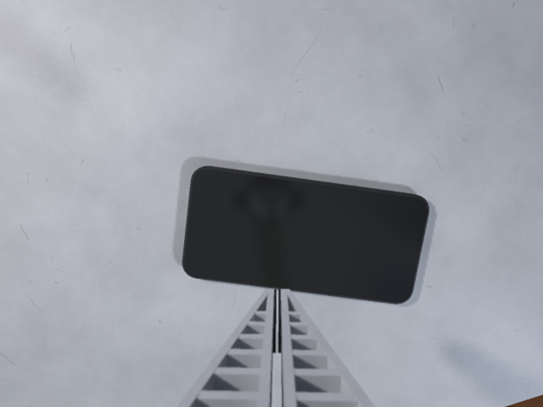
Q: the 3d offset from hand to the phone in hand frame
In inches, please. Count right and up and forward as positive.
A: (0.7, 0.2, 3.7)
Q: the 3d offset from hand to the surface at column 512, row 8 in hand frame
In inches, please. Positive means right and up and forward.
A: (5.7, 5.8, 4.1)
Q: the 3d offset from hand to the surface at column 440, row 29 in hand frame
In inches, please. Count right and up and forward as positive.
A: (4.0, 5.3, 4.1)
